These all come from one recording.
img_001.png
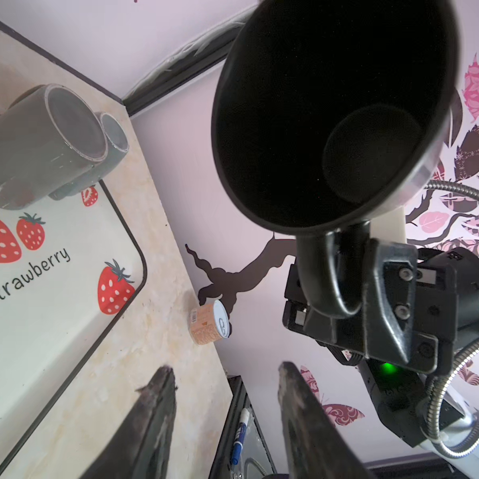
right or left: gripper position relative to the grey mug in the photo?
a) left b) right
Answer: b)
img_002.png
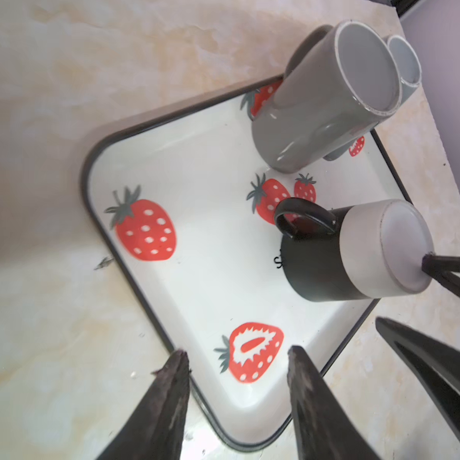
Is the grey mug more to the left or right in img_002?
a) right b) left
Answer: a)
